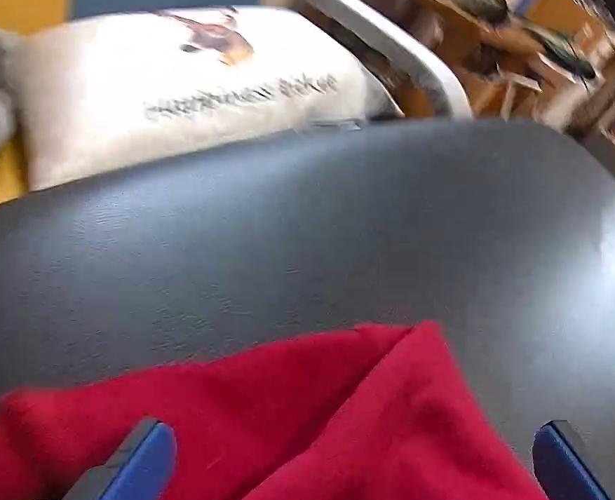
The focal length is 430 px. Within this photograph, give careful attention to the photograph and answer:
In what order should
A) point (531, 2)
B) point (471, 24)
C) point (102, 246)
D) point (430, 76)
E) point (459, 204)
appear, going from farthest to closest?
point (531, 2)
point (471, 24)
point (430, 76)
point (459, 204)
point (102, 246)

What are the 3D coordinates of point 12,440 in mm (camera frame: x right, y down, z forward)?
(-102, 60, 111)

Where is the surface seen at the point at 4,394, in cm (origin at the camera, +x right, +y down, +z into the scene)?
(-11.9, 5.1, 13.0)

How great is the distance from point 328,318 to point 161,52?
412 mm

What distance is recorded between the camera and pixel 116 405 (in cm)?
13.6

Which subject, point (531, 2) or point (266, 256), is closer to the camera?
point (266, 256)

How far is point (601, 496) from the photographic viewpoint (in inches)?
2.41

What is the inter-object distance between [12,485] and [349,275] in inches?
7.30

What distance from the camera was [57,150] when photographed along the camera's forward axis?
0.380 metres

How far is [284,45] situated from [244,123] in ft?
0.481

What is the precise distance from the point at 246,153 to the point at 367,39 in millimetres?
460

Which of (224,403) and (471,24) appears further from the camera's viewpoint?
(471,24)

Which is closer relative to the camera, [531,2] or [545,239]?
[545,239]

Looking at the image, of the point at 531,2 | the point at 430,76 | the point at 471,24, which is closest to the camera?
the point at 430,76

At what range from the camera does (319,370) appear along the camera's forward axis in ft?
0.560

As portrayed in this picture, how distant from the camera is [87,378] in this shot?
0.485 ft

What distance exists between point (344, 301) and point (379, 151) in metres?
0.152

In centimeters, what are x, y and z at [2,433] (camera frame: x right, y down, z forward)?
(-10.8, 5.8, 11.2)

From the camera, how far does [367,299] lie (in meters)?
0.221

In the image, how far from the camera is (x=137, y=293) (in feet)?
0.588

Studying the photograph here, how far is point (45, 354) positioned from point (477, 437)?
183mm

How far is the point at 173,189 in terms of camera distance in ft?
0.741

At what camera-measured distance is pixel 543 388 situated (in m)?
0.221
